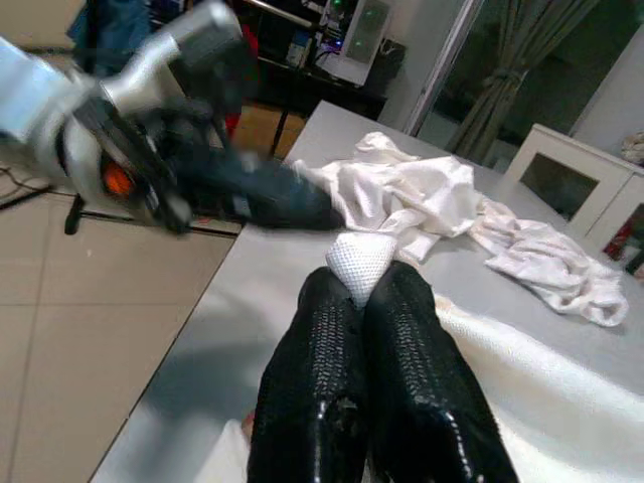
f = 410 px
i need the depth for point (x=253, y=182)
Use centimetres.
about 17.3 cm
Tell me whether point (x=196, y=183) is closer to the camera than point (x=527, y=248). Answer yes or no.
yes
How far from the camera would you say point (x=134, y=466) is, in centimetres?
about 18.7 cm
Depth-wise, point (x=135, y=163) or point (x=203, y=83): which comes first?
point (x=135, y=163)
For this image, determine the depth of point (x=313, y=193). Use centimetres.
about 17.0 cm
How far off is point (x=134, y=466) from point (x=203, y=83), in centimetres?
about 19.0 cm
